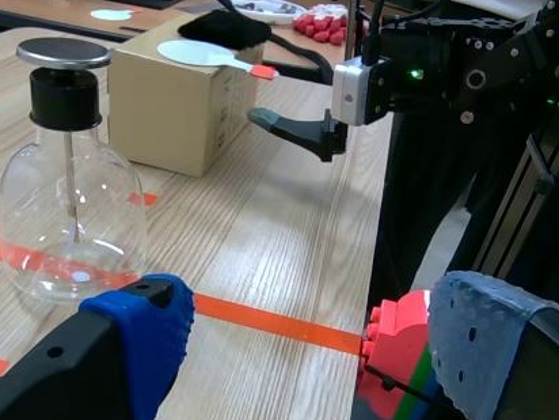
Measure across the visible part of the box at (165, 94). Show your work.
True span ≈ 13.7 cm
Edges: (119, 48), (222, 151)
Span in the image = sqrt((222 - 119)^2 + (151 - 48)^2) = 146 px
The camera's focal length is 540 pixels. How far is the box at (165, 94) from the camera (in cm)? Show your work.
Depth = focal length * true span / span in the image = 540 * 13.7 / 146 = 50.7 cm
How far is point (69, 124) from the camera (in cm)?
29.9
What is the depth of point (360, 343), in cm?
36.0
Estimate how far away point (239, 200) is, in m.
0.49
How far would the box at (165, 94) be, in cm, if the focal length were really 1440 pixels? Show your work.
Depth = focal length * true span / span in the image = 1440 * 13.7 / 146 = 135.1 cm
